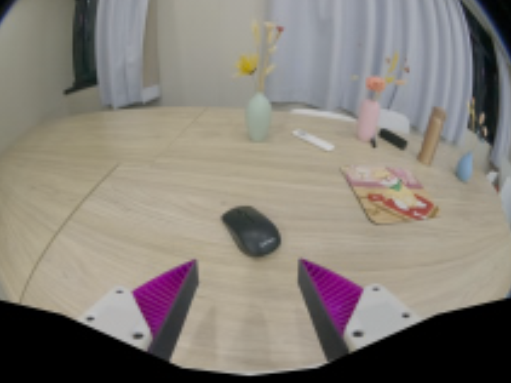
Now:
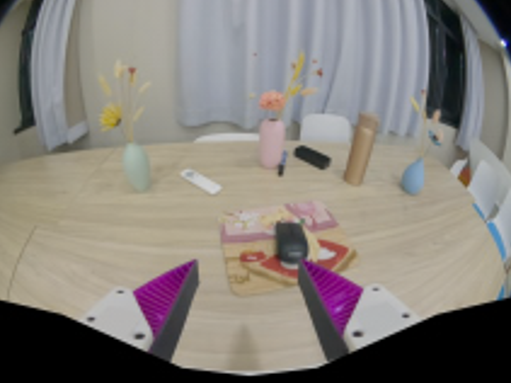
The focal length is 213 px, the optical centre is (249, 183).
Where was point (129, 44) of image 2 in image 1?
[216, 18]
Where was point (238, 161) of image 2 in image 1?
[337, 132]
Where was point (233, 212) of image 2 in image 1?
[350, 165]
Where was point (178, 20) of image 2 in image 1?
[267, 4]
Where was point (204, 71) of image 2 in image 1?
[291, 54]
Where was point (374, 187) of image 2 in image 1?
[439, 170]
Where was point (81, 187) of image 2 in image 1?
[179, 133]
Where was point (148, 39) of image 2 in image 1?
[237, 17]
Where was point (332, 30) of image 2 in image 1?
[399, 37]
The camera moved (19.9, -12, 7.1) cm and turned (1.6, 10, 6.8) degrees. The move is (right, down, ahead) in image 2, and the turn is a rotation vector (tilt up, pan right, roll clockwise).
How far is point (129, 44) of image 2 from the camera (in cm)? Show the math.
In image 1: (216, 18)
Lens distortion: too large to triangulate
Estimated depth ≈ 82.7 cm
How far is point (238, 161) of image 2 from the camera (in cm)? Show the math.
In image 1: (337, 132)
Lens distortion: too large to triangulate
Estimated depth ≈ 67.4 cm
